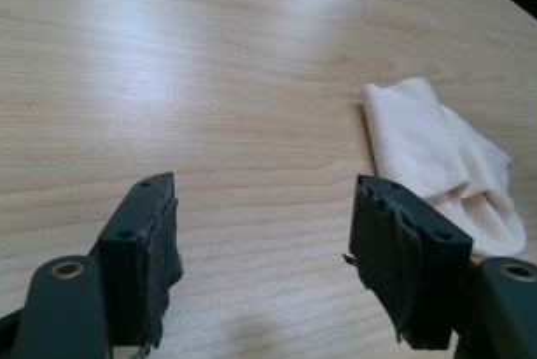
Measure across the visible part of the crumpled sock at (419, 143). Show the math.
True size ≈ 11.0 cm
Edge pixels: (363, 91), (525, 239)
Size in pixels = sqrt((525 - 363)^2 + (239 - 91)^2) = 219 px
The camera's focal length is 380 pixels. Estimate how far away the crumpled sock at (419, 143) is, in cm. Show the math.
Distance = focal length * true size / size in pixels = 380 * 11.0 / 219 = 19.1 cm
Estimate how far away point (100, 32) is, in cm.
18.5
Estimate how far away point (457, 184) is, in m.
0.180
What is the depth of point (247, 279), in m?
0.128
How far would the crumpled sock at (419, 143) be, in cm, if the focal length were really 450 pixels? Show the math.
Distance = focal length * true size / size in pixels = 450 * 11.0 / 219 = 22.6 cm
